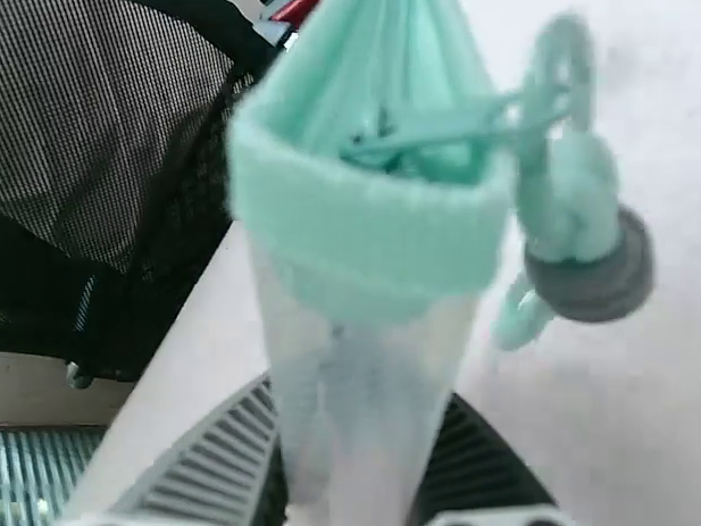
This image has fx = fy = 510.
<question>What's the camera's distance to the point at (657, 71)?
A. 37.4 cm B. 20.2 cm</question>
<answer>B</answer>
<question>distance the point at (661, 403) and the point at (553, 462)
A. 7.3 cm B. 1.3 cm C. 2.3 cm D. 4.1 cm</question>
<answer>D</answer>
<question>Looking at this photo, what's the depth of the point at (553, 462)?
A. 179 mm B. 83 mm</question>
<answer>A</answer>
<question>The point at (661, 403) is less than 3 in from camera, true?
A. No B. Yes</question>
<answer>A</answer>
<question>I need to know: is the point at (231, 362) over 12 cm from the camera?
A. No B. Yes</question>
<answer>B</answer>
